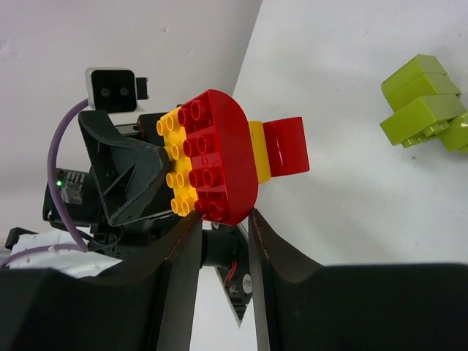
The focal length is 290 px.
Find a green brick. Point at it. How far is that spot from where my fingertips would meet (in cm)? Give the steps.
Where the fingertips would meet: at (225, 214), depth ≈ 14.9 cm
Green brick: at (423, 118), depth ≈ 18.3 cm
Ahead = object depth − fingertip depth = 18.3 − 14.9 = 3.4 cm
Right of the fingertips ≈ 12.5 cm
Down from the fingertips ≈ -5.7 cm
Distance = √(ahead² + right² + down²) = √(3.4² + 12.5² + (-5.7)²) = 14.2 cm
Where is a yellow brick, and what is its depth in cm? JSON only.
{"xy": [170, 129], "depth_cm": 16.4}
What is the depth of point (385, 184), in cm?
27.4
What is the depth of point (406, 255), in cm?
24.5
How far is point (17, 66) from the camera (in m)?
0.553
